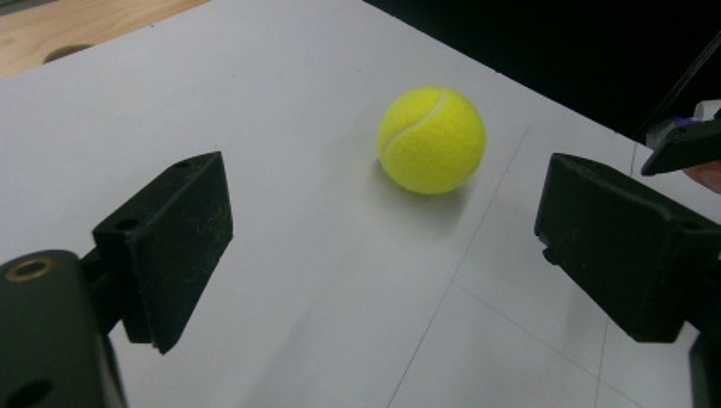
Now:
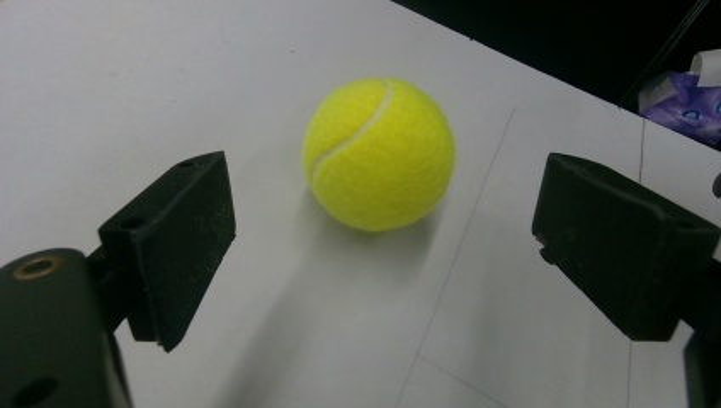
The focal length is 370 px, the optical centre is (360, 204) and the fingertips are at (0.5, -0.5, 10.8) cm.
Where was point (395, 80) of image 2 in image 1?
[447, 88]
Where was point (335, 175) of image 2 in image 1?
[405, 146]
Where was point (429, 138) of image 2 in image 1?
[470, 126]
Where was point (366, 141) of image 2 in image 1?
[428, 124]
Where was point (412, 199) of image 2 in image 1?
[456, 167]
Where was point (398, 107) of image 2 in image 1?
[450, 104]
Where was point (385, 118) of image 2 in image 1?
[441, 110]
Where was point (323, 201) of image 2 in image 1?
[390, 167]
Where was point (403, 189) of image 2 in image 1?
[451, 158]
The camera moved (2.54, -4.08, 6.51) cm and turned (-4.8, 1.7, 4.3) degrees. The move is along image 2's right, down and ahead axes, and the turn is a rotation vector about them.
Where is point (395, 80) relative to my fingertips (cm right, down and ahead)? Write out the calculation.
Match in image 1: (447, 88)
Lens distortion: small
Without the rotation = (447, 88) rotated by (4.8, -1.7, -4.3) degrees = (428, 48)
Parallax in x = 428 - 395 = 33 px
Pixels from centre = 428 - 360 = 68 px
Depth = (focal length * move right - pixels from centre * move ahead) / parallax = (370 * 2.54 - 68 * 6.51) / 33 = (939.8 - 442.68) / 33 = 497.12 / 33 = 15.1 cm
Right of the camera = (x - centre x) * depth / focal length = (395 - 360) * 15.1 / 370 = 1.4 cm
Down from the camera = (y - centre y) * depth / focal length = (80 - 204) * 15.1 / 370 = -5.1 cm
Offset = (right, down, depth) - fingertips = (1.4, -5.1, 15.1) - (0.5, -0.5, 10.8) = (0.9, -4.6, 4.3) cm
Between the fingers? no
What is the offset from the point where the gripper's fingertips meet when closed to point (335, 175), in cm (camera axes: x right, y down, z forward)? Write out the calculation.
Match in image 1: (405, 146)
Lens distortion: small
Without the rotation = (405, 146) rotated by (4.8, -1.7, -4.3) degrees = (389, 111)
Parallax in y = 111 - 175 = -64 px
Pixels from centre = 111 - 204 = -93 px
Depth = (focal length * move down - pixels from centre * move ahead) / parallax = (370 * (-4.08) - (-93) * 6.51) / (-64) = (-1509.6 - (-605.43)) / (-64) = -904.17 / (-64) = 14.1 cm
Right of the camera = (x - centre x) * depth / focal length = (335 - 360) * 14.1 / 370 = -1.0 cm
Down from the camera = (y - centre y) * depth / focal length = (175 - 204) * 14.1 / 370 = -1.1 cm
Offset = (right, down, depth) - fingertips = (-1.0, -1.1, 14.1) - (0.5, -0.5, 10.8) = (-1.5, -0.6, 3.3) cm
Between the fingers? no
